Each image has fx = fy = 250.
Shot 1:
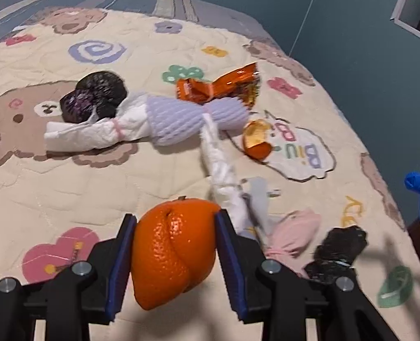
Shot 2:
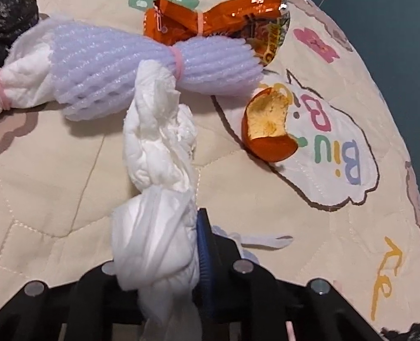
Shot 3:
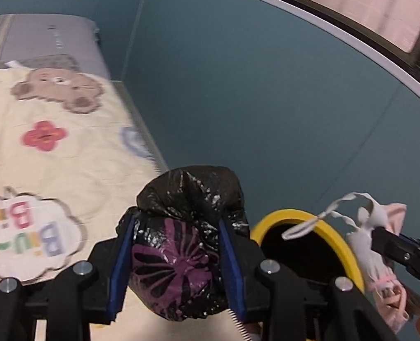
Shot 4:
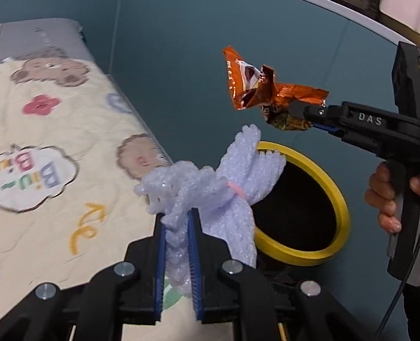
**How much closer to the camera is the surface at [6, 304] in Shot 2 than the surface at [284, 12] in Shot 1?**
137.7cm

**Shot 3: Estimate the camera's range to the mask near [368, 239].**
17.2cm

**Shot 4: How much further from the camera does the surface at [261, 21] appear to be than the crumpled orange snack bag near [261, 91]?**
40.8cm

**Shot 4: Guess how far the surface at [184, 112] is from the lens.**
104.0cm

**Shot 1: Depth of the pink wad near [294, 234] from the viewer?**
25.0cm

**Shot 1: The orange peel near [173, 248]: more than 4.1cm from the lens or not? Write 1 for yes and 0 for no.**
1

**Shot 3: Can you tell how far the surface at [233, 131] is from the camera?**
82.8cm

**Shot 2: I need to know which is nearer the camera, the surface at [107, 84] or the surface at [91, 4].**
the surface at [107, 84]

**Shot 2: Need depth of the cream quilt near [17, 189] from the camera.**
10.9cm

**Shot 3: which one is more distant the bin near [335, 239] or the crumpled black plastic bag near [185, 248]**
the bin

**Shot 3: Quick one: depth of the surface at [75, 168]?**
37.3cm

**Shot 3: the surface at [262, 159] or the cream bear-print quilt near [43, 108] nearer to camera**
the cream bear-print quilt near [43, 108]

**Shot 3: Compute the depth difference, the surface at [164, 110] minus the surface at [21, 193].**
89.2cm

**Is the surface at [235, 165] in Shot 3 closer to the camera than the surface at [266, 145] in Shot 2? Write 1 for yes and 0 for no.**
0

